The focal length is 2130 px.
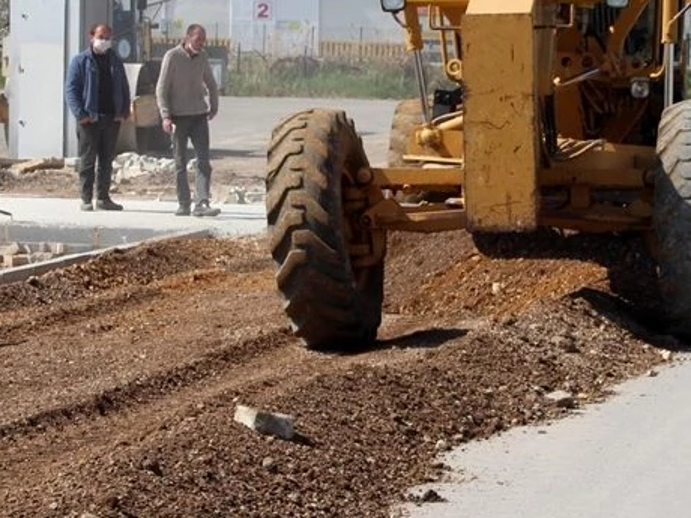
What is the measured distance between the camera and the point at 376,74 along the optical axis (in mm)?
64262

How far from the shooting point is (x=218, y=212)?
2078cm

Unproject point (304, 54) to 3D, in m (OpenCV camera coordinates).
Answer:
(-1.31, -6.53, 68.32)

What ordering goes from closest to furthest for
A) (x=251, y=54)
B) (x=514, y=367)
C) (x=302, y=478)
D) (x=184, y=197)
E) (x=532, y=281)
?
(x=302, y=478) < (x=514, y=367) < (x=532, y=281) < (x=184, y=197) < (x=251, y=54)

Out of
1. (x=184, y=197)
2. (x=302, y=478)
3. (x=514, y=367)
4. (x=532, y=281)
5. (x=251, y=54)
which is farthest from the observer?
(x=251, y=54)

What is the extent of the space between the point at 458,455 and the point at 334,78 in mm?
54772

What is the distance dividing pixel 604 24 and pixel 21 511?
7047 millimetres

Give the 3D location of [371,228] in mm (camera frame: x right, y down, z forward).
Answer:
(155, -176, 12502)

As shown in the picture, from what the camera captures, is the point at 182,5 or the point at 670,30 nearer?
the point at 670,30

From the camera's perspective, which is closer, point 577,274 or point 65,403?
point 65,403

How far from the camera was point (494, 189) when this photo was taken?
37.6ft

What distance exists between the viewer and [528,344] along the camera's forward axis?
38.6 ft

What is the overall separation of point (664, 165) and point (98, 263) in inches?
211

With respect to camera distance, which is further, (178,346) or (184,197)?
(184,197)

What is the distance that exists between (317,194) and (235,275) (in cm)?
435

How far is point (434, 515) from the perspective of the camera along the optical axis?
8315 mm

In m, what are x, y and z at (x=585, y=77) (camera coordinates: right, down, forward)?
(1.44, -1.09, 12.78)

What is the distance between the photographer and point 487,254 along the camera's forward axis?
14.0 metres

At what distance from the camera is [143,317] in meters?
13.6

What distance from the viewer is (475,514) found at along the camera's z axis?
8.34 metres

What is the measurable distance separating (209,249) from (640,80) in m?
5.25

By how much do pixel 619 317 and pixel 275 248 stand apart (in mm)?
2318

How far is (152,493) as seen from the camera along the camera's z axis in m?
7.71
